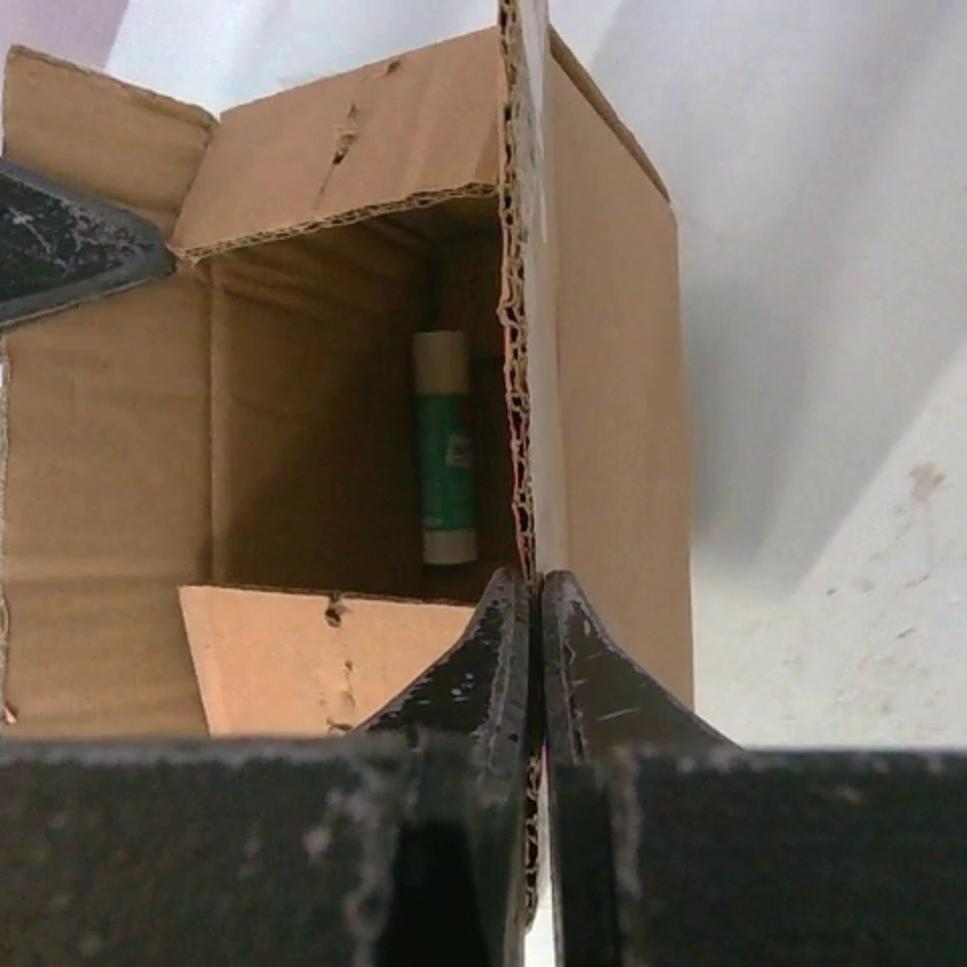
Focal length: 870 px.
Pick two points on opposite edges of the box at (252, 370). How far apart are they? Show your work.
True span: about 17.6 cm
Edges: (6, 375), (681, 362)
Apparent span = sqrt((681 - 6)^2 + (375 - 362)^2) = 675 px
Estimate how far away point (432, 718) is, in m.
0.084
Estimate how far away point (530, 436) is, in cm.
13.9
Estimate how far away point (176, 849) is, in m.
0.033
